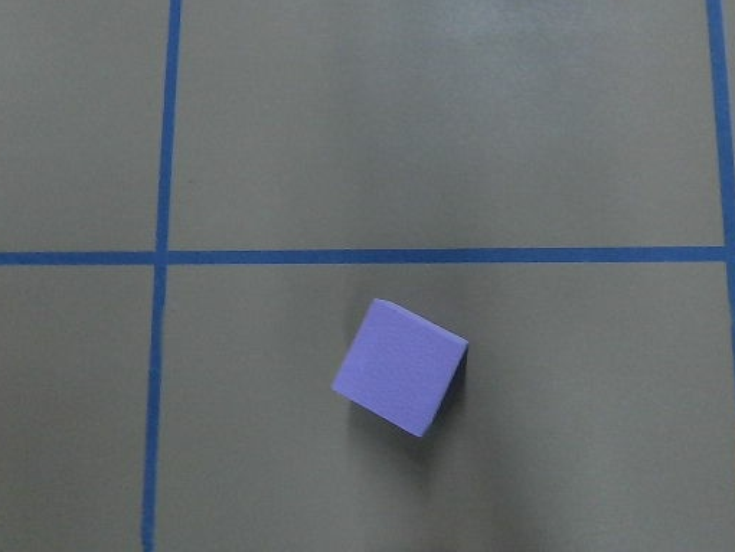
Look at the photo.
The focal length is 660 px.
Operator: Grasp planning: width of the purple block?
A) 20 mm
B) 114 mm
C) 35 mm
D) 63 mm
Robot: D) 63 mm
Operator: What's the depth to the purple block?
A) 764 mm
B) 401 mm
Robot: B) 401 mm
